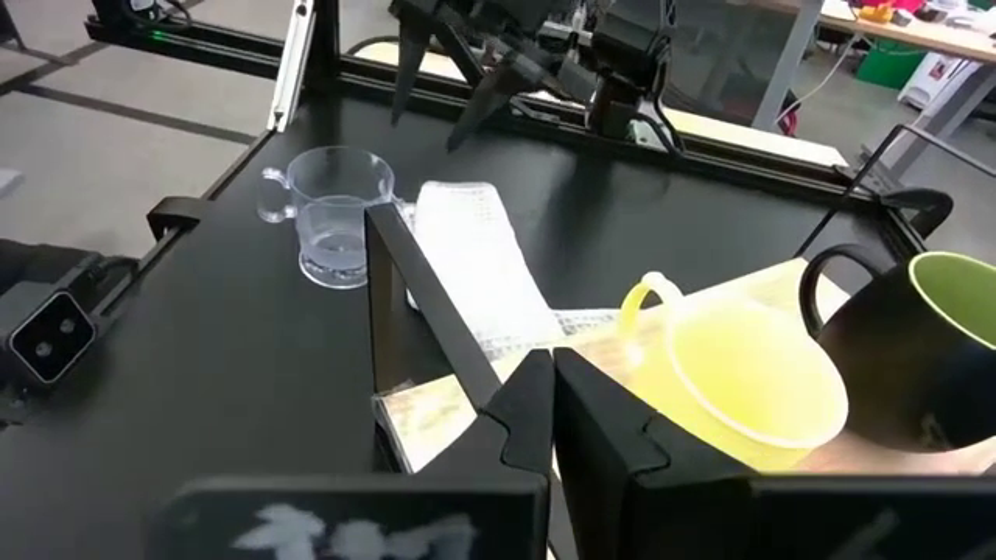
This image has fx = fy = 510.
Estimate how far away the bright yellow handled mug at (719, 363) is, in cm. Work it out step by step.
Real span ≈ 12.5 cm
Edge pixels: (621, 309), (840, 431)
Span in pixels = √((840 - 621)² + (431 - 309)²) = 251 px
Depth = focal length · real span / span in pixels = 510 · 12.5 / 251 = 25.4 cm
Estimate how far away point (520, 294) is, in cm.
39.4
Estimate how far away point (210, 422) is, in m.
0.30
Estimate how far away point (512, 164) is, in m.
0.56
